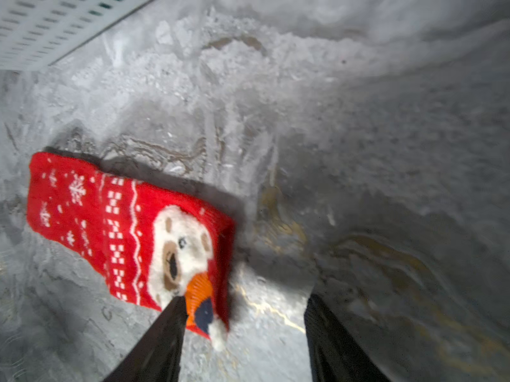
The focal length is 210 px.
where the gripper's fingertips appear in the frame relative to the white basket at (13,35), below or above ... Below
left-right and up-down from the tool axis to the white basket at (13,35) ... Left 15.8 centimeters; up 10.9 centimeters
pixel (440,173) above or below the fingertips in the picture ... Above
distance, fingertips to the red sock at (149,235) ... 7.4 centimeters
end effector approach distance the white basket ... 10.5 centimeters
